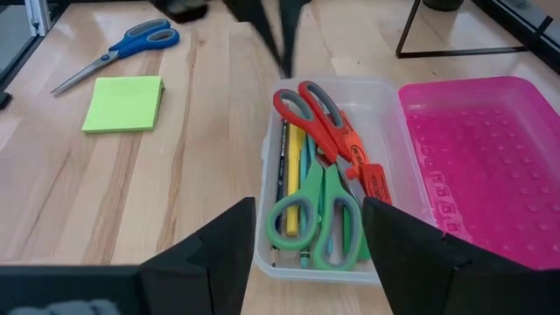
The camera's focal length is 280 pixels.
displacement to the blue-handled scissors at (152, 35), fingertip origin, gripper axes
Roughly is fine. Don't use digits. Left by twenty centimetres / up by eight centimetres / forward by thirty-six centimetres
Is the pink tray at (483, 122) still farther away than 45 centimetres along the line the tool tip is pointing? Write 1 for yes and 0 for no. 0
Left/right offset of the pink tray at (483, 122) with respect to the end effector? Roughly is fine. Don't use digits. Right by twenty-two centimetres
